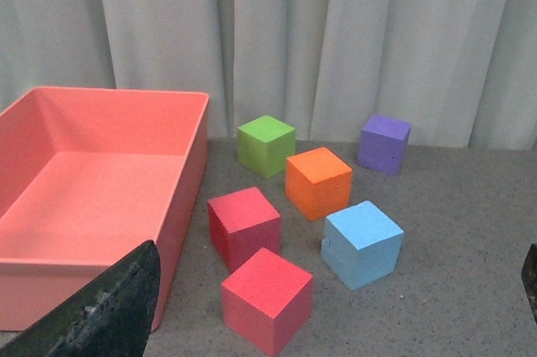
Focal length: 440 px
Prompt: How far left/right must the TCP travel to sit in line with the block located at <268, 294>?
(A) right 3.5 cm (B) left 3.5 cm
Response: (B)

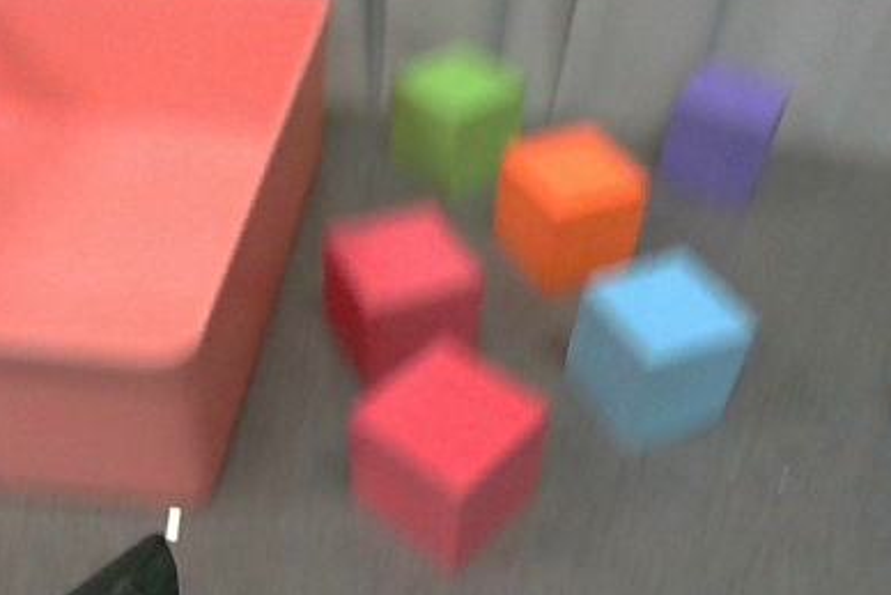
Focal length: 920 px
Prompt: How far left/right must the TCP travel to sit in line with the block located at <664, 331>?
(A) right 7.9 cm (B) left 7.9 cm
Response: (A)

